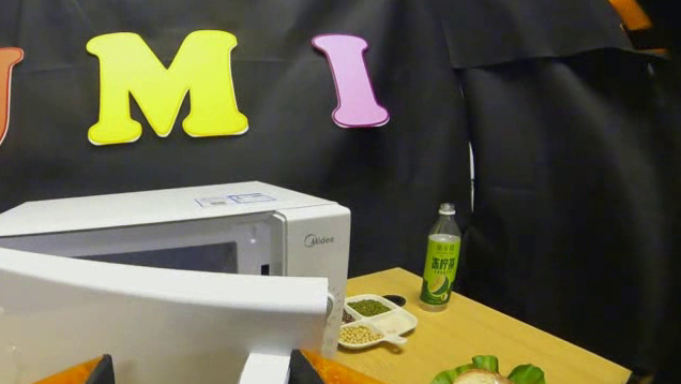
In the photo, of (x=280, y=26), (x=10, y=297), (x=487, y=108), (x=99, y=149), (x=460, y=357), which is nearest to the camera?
(x=10, y=297)

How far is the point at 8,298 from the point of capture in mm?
120

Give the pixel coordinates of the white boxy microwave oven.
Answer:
(210, 252)

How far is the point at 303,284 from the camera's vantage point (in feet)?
0.489

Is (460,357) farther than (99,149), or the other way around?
(99,149)

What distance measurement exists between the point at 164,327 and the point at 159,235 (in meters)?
0.160

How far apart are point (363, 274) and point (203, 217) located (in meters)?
0.628

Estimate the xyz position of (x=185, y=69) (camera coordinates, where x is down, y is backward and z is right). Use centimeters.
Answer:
(-31.4, -65.2, -31.3)

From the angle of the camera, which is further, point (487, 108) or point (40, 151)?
point (487, 108)

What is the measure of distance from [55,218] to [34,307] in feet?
0.585

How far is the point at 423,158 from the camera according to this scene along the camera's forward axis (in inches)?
35.83

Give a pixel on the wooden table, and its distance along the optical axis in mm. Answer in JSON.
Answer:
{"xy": [487, 338], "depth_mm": 479}

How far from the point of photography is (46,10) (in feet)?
1.439

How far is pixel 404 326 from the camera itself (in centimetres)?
50.7

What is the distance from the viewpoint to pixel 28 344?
0.127 meters

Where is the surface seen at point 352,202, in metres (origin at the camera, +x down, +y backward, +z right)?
(0.028, -0.851, 0.031)

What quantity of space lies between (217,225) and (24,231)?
0.182 meters

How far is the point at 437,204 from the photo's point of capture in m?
0.927

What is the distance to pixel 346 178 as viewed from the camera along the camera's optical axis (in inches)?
33.42
